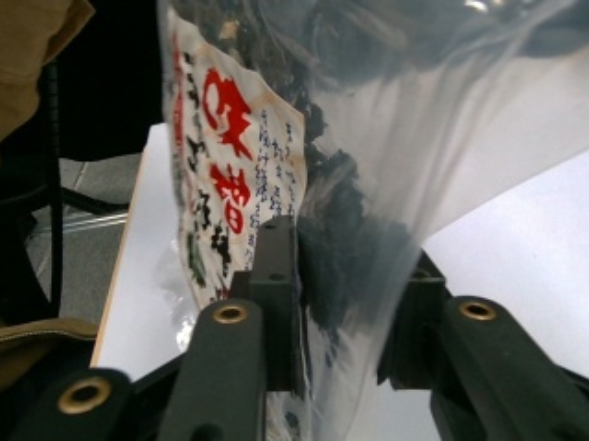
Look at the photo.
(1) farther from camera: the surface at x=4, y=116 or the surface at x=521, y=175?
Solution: the surface at x=521, y=175
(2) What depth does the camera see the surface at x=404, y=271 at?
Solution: about 3.1 inches
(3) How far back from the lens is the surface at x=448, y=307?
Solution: about 2.8 inches
